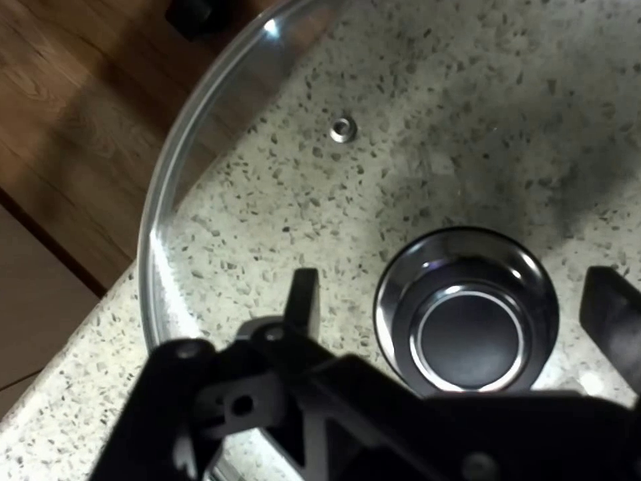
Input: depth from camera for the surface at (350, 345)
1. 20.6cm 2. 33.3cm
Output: 1.
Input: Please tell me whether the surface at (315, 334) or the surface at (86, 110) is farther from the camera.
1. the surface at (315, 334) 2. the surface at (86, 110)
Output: 2.
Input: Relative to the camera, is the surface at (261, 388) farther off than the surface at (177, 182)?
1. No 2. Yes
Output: 1.
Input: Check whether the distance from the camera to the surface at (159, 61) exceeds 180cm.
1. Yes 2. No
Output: 2.
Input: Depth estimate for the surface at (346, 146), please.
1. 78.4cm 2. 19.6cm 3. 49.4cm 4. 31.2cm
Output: 2.
